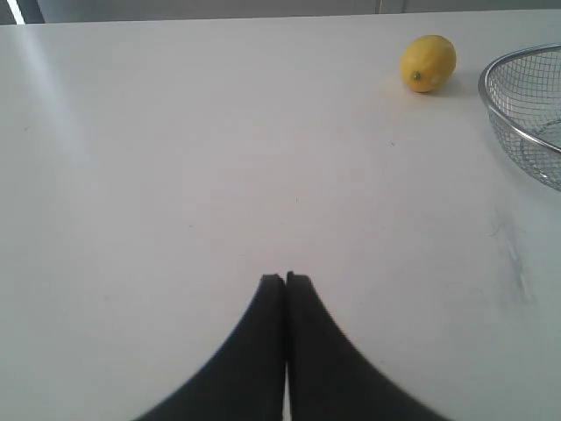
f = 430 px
- What's the vertical misalignment between the gripper heading and the lemon at (429, 64), seen in the wrist cam, in cm? Format: JSON Count down as positive.
- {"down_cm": -3.6}
- how far do the fingers have to go forward to get to the lemon at (429, 64)
Give it in cm. Format: JSON
- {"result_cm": 37.4}
- Which way should the end effector shift to line up with the lemon at (429, 64), left or right? Format: JSON
- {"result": "right"}
